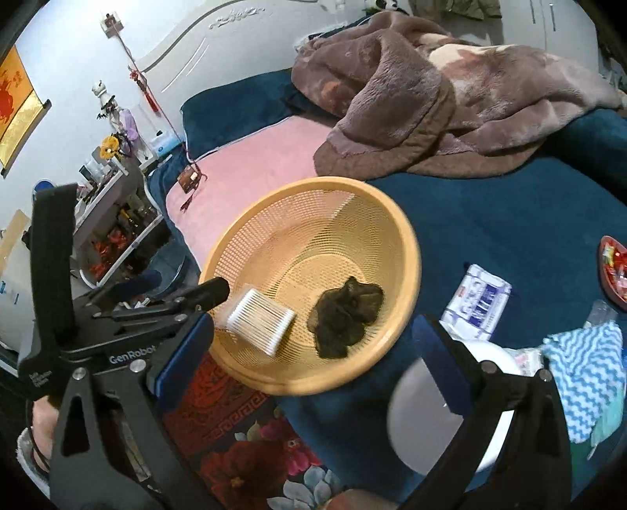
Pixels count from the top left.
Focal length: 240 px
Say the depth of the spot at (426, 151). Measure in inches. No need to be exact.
I'd say 16 in.
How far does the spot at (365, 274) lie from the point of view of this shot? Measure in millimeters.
327 mm from the camera.
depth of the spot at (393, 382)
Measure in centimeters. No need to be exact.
Estimated at 24 cm.
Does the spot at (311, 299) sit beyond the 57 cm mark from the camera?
no
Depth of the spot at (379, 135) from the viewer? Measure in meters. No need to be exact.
Looks like 0.42 m.
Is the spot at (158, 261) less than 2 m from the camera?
yes
